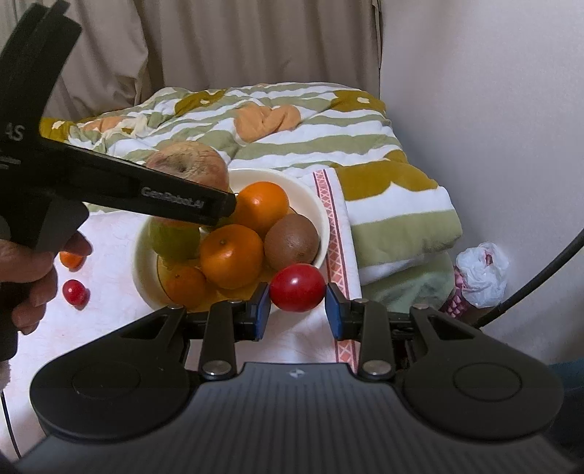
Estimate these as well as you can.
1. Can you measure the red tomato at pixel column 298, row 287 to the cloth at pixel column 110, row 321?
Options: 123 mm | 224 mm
224 mm
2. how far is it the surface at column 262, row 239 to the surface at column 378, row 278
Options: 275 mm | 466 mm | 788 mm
275 mm
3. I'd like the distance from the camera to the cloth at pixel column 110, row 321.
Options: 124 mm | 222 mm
222 mm
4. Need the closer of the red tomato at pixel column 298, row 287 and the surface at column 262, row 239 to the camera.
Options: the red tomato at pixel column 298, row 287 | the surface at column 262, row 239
the red tomato at pixel column 298, row 287
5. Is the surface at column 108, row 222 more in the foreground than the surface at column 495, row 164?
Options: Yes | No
Yes
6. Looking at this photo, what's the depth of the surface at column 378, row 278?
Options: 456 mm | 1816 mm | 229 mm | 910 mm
456 mm
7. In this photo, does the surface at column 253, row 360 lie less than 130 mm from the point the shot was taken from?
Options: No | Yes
No
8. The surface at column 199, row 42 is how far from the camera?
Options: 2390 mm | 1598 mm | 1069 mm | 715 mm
1069 mm
